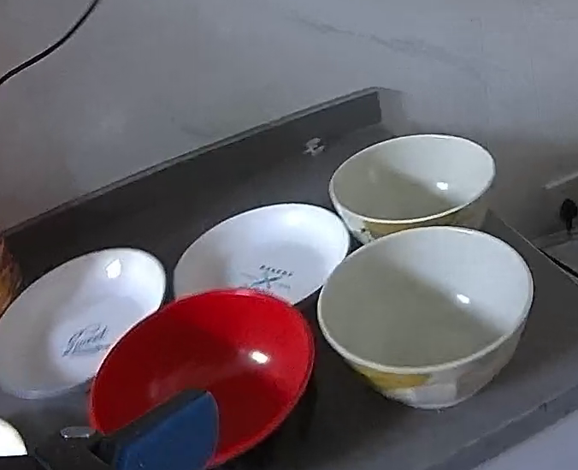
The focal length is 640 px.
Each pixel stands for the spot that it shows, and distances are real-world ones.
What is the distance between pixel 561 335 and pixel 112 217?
56.4 centimetres

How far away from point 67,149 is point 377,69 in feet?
1.375

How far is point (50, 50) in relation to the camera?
65.8 centimetres

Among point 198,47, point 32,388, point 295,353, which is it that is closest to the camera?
point 295,353

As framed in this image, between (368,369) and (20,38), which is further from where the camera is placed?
(20,38)

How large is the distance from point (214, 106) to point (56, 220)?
24.9cm

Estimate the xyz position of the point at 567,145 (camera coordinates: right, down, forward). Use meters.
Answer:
(0.469, -0.155, 0.998)

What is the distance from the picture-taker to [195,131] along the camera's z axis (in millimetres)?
798

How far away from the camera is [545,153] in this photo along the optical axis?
0.992 metres

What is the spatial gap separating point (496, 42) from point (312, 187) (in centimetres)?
36.8

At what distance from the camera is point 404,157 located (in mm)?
637

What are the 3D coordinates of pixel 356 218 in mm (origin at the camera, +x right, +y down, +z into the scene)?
(58, -14, 545)

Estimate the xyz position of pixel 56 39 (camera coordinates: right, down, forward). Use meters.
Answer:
(-0.283, -0.224, 0.690)

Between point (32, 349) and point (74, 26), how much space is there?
0.360 m

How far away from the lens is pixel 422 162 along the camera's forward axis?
633 mm

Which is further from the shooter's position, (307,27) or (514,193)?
(514,193)

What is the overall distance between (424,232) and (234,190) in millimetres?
351

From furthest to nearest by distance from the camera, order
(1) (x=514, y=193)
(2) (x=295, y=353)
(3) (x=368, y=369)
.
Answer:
1. (1) (x=514, y=193)
2. (2) (x=295, y=353)
3. (3) (x=368, y=369)

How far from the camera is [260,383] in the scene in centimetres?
48.1

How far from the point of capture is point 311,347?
41.9 centimetres

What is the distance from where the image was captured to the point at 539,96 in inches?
36.71

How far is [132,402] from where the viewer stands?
45.9cm
